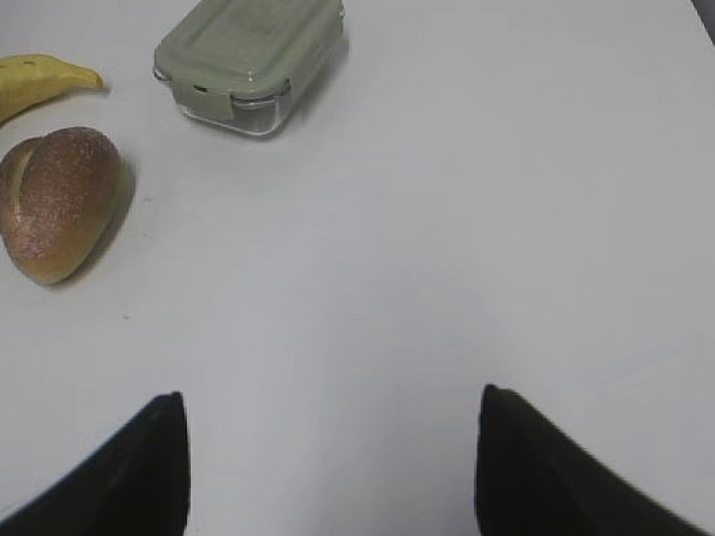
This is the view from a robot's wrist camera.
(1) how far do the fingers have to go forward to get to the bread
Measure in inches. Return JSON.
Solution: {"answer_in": 10.9}
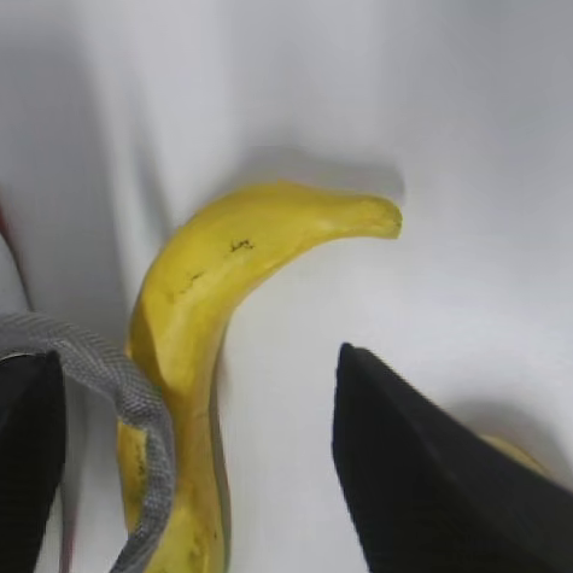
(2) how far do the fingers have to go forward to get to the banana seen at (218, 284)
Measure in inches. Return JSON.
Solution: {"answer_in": 3.6}
